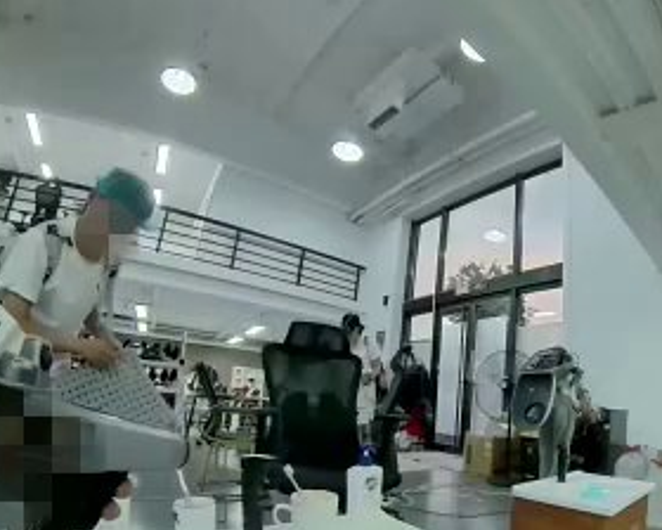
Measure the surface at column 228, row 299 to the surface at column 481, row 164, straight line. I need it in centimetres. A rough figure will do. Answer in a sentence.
The real-world distance between the surface at column 228, row 299 and the surface at column 481, row 164 is approximately 461 cm.
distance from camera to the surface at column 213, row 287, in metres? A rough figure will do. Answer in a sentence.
Seen from the camera, the surface at column 213, row 287 lies at a depth of 6.15 m.
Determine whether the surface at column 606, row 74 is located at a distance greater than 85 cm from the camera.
yes
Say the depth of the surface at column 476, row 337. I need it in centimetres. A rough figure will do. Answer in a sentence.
From the viewpoint of this photo, the surface at column 476, row 337 is 501 cm away.
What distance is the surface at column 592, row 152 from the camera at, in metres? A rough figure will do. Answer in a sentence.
The surface at column 592, row 152 sits 1.85 m from the camera.
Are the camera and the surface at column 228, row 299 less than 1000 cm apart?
yes
